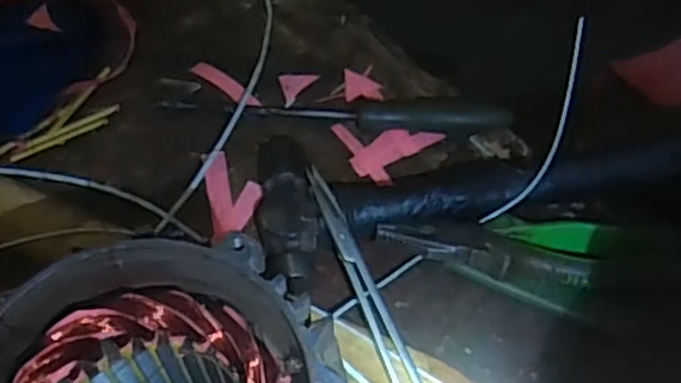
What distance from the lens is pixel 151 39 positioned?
58.2cm

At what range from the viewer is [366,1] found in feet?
5.92

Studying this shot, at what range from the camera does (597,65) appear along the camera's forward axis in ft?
4.72

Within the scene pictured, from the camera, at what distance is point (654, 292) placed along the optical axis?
434 millimetres

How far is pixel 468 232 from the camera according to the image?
458 mm

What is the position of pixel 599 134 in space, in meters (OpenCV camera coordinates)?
(0.456, -0.100, 1.359)

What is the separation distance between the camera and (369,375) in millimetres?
427

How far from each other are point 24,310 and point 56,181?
0.23 m

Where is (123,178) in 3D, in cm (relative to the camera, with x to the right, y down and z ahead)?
(-15.2, -0.9, 51.1)

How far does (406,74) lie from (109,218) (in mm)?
247

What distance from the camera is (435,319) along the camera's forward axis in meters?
0.46

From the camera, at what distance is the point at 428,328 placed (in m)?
0.45

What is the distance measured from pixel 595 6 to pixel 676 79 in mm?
258

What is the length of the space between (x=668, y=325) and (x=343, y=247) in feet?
0.62

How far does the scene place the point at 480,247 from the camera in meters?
0.45

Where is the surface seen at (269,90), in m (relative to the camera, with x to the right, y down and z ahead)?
(-0.054, -0.076, 0.560)

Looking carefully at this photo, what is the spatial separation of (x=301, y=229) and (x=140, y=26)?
9.47 inches

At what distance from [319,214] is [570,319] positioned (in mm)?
162
